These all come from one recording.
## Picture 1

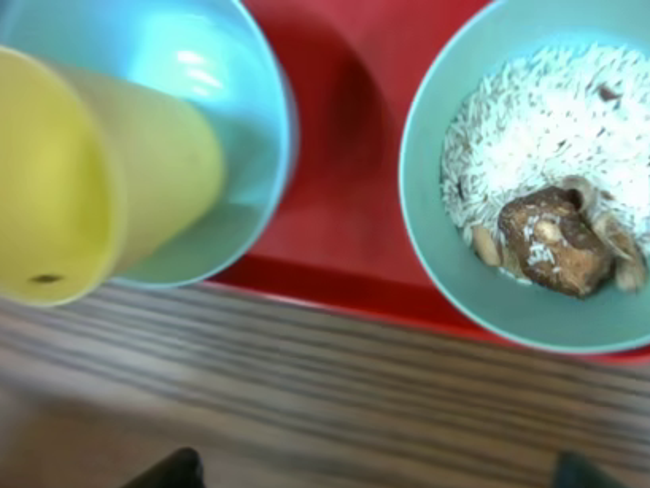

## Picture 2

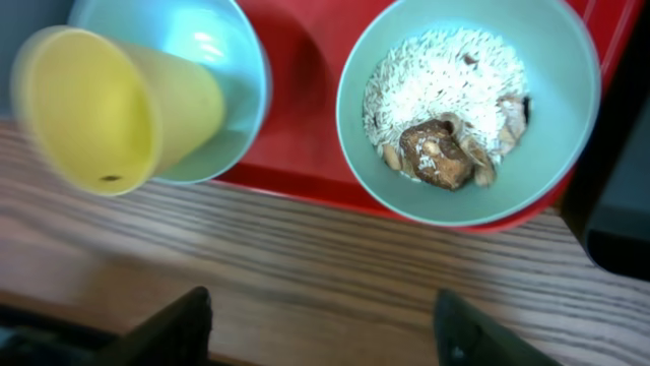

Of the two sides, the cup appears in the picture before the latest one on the left.
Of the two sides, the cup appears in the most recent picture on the left.
